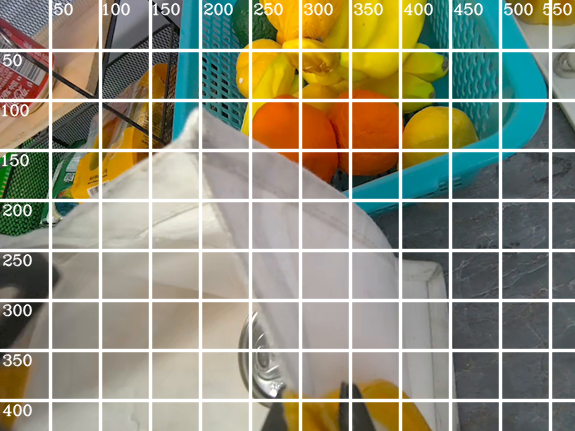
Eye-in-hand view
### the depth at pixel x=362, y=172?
28.0 cm.

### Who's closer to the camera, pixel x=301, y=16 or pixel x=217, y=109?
Pixel x=301, y=16.

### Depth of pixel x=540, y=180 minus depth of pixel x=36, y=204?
-29.2 cm.

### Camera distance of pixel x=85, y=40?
32.8 cm.

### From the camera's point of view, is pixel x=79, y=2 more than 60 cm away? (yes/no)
No.

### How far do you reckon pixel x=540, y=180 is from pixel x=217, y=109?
28.9 cm.

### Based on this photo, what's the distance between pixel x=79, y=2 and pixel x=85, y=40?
8.3 cm.

